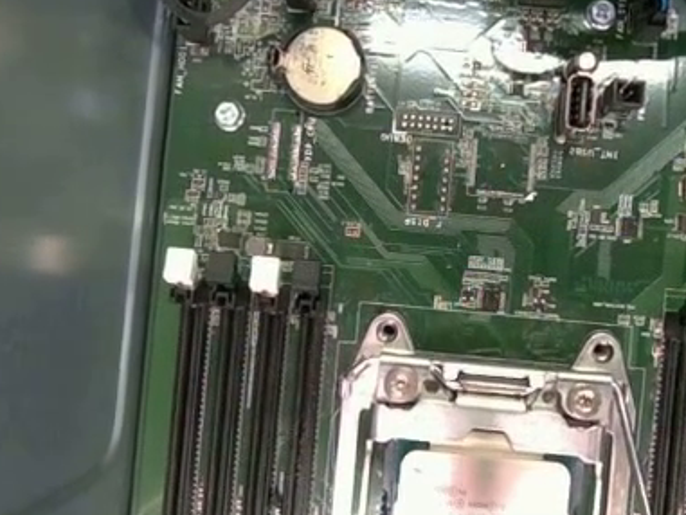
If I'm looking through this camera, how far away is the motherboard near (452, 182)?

approx. 7.3 inches

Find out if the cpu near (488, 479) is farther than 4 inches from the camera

yes

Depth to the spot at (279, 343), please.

approx. 7.4 inches

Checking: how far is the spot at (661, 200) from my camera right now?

approx. 7.1 inches

